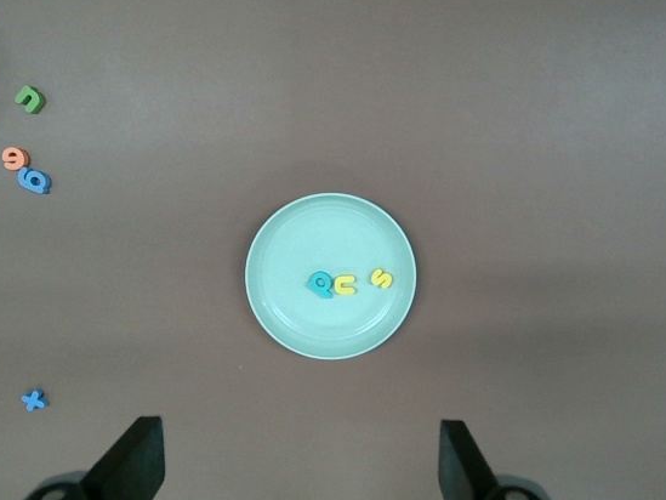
what depth is the surface at 301,100 at
a: 35.6 cm
b: 53.6 cm
c: 23.7 cm
d: 80.6 cm
Answer: b
Is the surface at 180,245 more than 140 cm from where the picture was taken?
a: Yes
b: No
Answer: b
What's the distance from my viewpoint to the surface at 277,198?
a: 18.4 cm
b: 38.4 cm
c: 55.5 cm
d: 26.6 cm
Answer: c
Is the surface at 135,26 at less than 100 cm from the camera?
a: Yes
b: No
Answer: a
Q: distance between the surface at 402,69 and the surface at 180,245?
a: 57.9 cm
b: 33.0 cm
Answer: b
